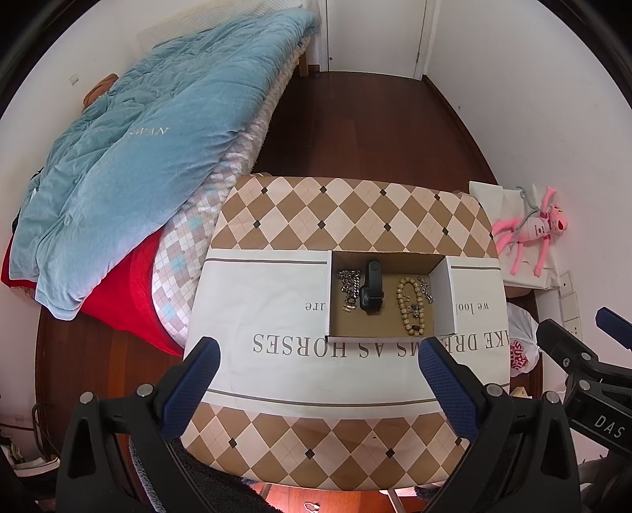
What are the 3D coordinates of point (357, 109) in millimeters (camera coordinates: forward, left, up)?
(1321, -261, 1029)

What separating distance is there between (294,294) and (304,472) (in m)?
0.289

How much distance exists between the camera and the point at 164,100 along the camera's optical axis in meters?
0.559

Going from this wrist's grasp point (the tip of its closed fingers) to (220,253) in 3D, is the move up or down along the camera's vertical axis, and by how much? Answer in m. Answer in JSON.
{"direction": "up", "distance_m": 0.061}

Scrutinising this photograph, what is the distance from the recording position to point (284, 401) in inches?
12.49

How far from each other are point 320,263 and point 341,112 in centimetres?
133.7

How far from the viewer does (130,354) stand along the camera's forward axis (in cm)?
76.2

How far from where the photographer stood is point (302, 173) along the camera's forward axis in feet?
3.555

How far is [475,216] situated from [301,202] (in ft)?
1.231

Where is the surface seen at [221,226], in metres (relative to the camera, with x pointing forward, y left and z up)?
(0.443, 0.186, 0.081)

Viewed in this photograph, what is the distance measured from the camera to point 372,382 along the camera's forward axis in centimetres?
32.4

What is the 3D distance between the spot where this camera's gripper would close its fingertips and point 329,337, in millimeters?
170

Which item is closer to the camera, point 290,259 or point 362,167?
point 290,259

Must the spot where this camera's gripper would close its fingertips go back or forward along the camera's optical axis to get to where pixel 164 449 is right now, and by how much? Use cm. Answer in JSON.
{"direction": "back", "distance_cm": 9.1}

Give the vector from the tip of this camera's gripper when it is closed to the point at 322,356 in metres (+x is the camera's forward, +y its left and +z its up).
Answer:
(0.214, -0.008, -0.097)

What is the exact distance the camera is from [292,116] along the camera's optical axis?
4.259ft

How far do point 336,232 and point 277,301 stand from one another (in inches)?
6.27

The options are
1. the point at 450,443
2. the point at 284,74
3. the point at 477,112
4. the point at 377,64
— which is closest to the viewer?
the point at 450,443

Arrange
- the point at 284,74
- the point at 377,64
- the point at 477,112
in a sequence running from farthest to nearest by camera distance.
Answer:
the point at 377,64
the point at 477,112
the point at 284,74

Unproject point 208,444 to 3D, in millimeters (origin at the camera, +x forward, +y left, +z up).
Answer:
(283, 174, -283)

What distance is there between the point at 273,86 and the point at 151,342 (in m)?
0.946

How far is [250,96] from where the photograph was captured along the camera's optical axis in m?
0.488

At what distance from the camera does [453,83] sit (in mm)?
1138

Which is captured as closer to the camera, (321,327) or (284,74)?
(321,327)

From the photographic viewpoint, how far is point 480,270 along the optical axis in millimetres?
386

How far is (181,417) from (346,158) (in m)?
1.227
